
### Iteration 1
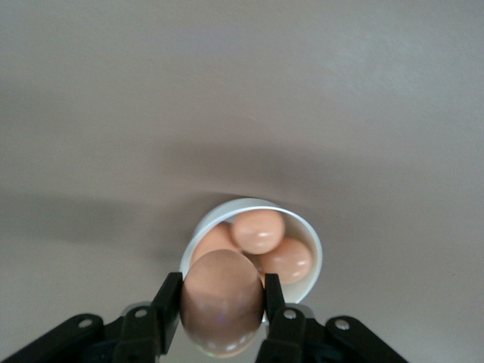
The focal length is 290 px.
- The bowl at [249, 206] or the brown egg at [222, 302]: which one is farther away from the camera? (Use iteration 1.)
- The bowl.

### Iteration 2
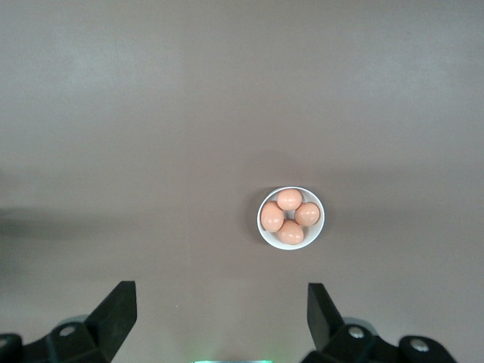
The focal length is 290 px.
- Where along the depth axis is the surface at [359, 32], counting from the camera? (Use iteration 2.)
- 19.1 inches.
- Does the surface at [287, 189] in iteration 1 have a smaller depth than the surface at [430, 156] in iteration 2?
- Yes.

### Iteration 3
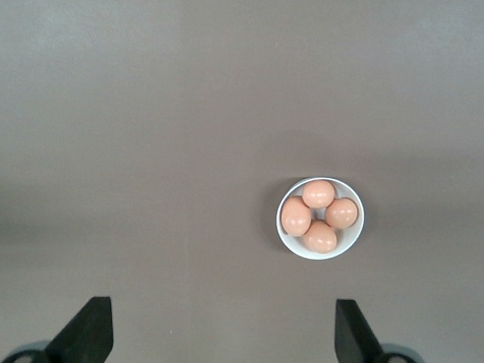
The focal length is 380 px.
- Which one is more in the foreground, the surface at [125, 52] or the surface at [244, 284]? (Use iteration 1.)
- The surface at [244, 284].
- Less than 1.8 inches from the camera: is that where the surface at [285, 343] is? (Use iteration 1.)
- No.
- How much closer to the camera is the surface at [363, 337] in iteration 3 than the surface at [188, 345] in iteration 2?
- 20.1 inches.
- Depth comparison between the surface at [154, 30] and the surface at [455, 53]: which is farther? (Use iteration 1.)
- The surface at [455, 53].
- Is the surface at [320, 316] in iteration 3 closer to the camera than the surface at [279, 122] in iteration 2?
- No.
